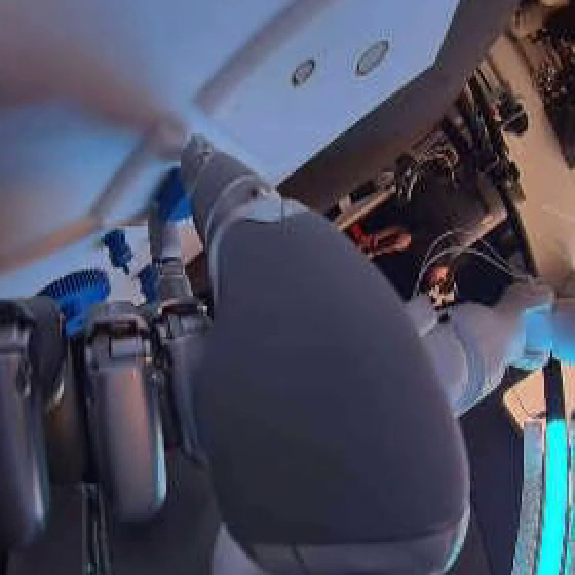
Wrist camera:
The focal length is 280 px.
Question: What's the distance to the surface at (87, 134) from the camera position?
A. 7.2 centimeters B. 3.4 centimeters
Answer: A

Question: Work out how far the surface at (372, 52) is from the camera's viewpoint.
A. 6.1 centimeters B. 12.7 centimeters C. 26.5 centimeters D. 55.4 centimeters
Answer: B

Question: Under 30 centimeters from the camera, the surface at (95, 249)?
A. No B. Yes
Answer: B

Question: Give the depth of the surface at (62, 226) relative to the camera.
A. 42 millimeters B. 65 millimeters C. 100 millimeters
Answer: C

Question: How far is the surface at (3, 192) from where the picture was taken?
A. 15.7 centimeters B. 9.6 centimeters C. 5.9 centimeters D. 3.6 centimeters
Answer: C

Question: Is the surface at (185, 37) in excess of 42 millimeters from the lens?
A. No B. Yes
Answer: B

